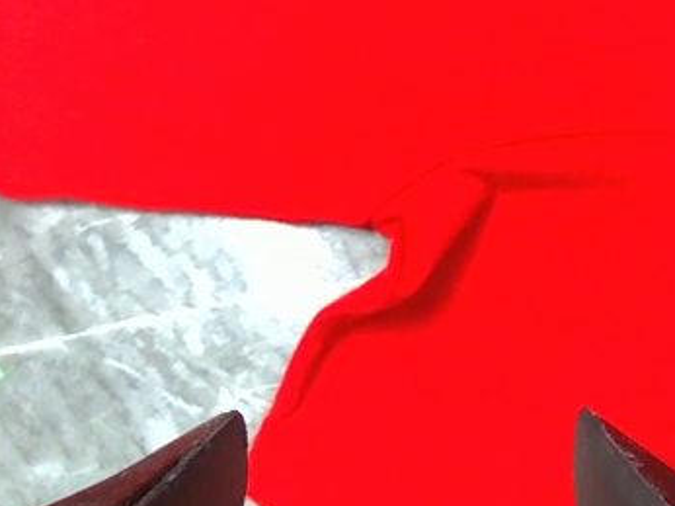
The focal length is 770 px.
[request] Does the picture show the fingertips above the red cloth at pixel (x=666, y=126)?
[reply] No.
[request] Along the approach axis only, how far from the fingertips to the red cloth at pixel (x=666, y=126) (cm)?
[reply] Around 13.5cm forward.
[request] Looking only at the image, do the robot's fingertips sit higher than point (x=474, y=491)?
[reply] Yes.
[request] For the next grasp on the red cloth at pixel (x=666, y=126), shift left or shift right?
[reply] Right, I think.
